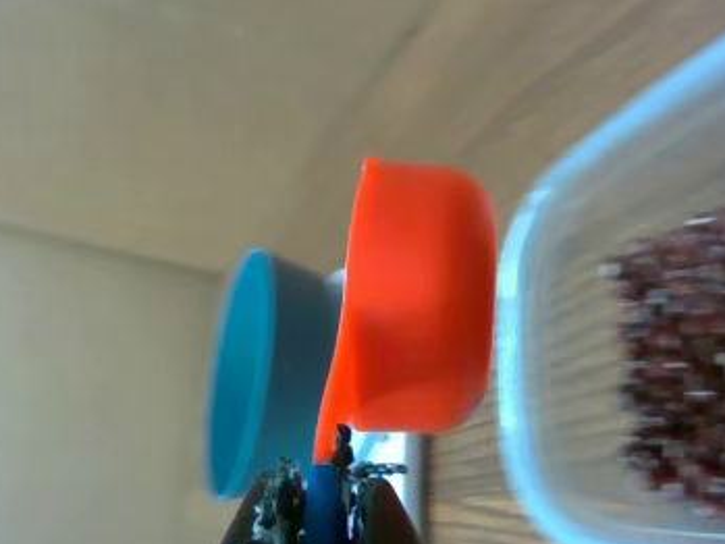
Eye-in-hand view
How distant is the point at (337, 63) from the point at (638, 345)?
(1) 1340 mm (2) 468 mm (3) 792 mm (4) 2267 mm

(2) 468 mm

How distant is the point at (451, 449) from the point at (719, 28)?
(1) 684 mm (2) 483 mm (3) 342 mm (4) 242 mm

(4) 242 mm

How distant is the point at (106, 156) from the point at (310, 252)?
(1) 308 mm (2) 597 mm

(1) 308 mm

Could you estimate how far the point at (310, 252) is from the camera?
(1) 1384 mm (2) 710 mm

(2) 710 mm

